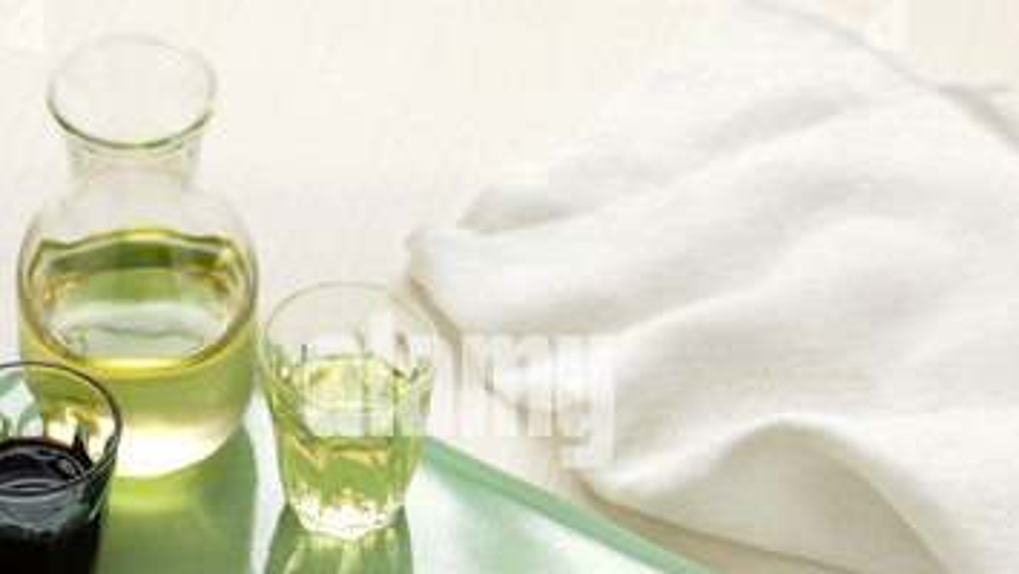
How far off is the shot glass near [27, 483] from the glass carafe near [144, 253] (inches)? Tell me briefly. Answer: Roughly 3.4 inches in a straight line.
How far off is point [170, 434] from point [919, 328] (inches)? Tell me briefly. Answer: Roughly 11.3 inches in a straight line.
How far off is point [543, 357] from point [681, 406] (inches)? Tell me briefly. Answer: Roughly 2.3 inches in a straight line.
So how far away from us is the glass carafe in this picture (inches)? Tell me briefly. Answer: The camera is 37.0 inches from the glass carafe.
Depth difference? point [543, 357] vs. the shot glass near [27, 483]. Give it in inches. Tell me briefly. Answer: Depth difference is 5.6 inches.
